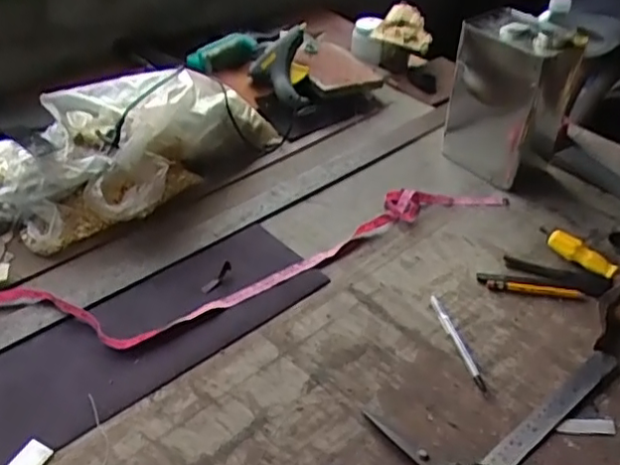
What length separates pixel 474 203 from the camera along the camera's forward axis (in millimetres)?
987

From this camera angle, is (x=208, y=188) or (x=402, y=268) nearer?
(x=402, y=268)

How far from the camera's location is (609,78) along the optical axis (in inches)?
79.15

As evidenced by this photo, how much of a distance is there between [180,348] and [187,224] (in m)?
0.25

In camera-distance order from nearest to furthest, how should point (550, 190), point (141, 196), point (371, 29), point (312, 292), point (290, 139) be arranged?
point (312, 292) → point (141, 196) → point (550, 190) → point (290, 139) → point (371, 29)

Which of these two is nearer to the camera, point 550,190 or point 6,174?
point 6,174

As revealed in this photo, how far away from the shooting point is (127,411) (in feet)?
2.23

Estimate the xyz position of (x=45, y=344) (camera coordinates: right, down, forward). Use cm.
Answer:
(-32.2, 13.6, 74.7)

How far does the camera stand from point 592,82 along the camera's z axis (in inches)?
78.64

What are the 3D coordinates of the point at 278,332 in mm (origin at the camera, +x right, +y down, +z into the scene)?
(-39, 124, 768)

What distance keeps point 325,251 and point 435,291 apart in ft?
0.54

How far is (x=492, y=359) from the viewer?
749 mm

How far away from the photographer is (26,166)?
2.956 feet

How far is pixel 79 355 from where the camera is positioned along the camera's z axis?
73.1 centimetres

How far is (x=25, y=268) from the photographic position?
853 mm

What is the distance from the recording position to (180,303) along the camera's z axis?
0.81m

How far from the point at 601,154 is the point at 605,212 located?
18.8cm

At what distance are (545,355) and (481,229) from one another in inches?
9.67

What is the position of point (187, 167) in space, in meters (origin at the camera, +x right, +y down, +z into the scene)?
(-0.202, -0.107, 1.014)

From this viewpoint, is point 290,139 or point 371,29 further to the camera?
point 371,29

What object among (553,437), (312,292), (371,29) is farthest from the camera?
(371,29)

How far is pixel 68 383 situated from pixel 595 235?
0.79m

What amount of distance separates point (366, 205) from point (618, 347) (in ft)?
1.32
